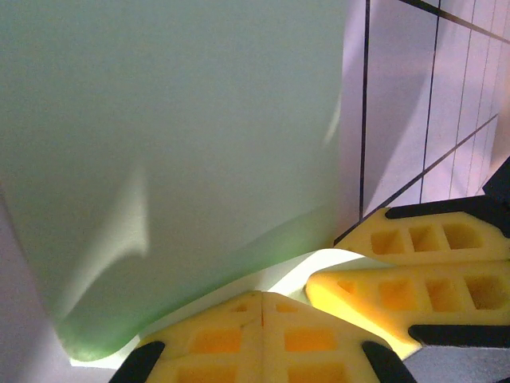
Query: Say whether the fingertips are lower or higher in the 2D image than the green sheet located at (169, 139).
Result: lower
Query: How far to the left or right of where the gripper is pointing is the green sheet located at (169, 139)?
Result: left: 0.8 inches
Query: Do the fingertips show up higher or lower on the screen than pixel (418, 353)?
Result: higher
